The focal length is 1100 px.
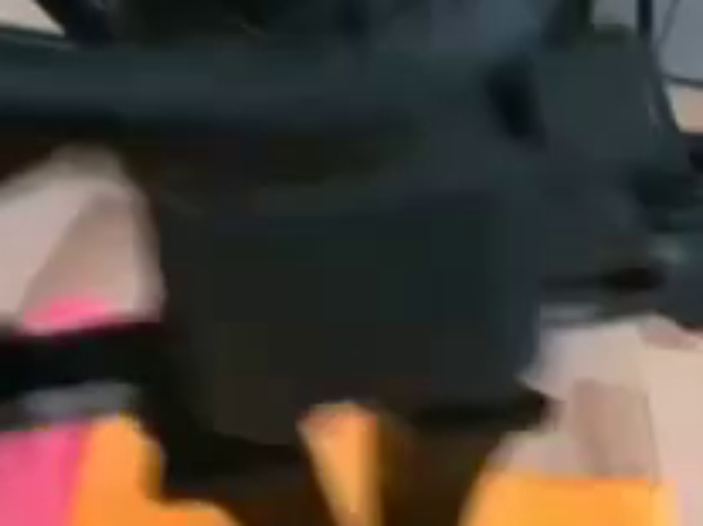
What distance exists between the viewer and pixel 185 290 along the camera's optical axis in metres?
0.14

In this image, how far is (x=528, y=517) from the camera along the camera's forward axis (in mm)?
318

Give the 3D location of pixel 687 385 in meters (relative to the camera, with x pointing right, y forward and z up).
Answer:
(0.127, 0.402, -0.045)

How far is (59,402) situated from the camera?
0.19 meters

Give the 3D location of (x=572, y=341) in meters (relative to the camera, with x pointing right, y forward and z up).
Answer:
(0.086, 0.420, -0.030)

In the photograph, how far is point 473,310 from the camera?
0.454ft

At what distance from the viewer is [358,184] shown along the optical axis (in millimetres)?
133

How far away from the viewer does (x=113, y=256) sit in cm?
44.3

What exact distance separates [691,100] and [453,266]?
54.2cm

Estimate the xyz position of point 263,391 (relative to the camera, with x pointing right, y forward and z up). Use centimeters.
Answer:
(-1.1, 14.4, -1.7)

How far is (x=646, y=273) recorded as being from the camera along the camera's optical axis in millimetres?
191

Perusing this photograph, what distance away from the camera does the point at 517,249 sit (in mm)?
137

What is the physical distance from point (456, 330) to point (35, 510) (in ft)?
0.67

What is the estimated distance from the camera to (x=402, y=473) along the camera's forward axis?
0.20 metres

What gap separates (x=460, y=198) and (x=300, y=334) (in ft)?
0.09
